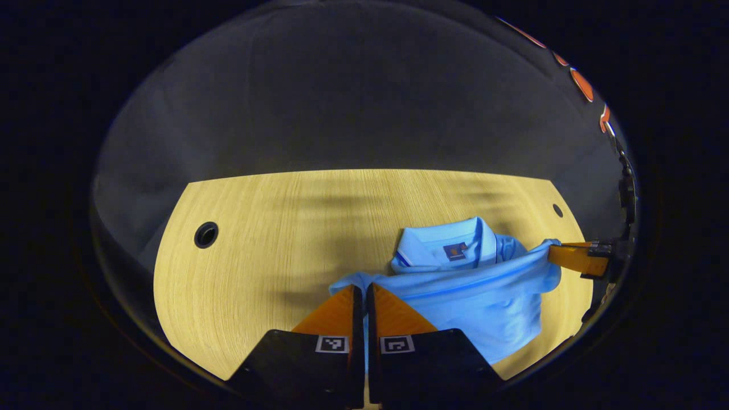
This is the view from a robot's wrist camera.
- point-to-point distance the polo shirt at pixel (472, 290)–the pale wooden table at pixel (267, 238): 29.3 cm.
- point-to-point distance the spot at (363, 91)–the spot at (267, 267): 29.5 cm.
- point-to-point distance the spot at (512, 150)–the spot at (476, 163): 10.4 cm.
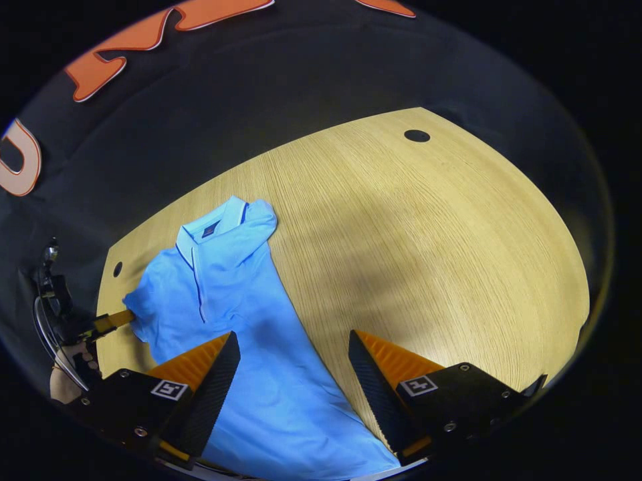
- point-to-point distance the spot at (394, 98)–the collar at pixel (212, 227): 52.8 cm.
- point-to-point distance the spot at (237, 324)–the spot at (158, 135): 40.3 cm.
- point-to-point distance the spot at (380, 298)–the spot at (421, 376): 15.1 cm.
